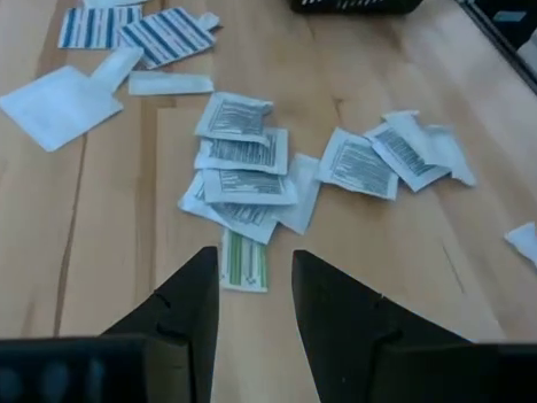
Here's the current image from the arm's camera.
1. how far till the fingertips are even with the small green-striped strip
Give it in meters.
0.077
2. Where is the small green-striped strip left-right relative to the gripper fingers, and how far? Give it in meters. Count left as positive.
0.001
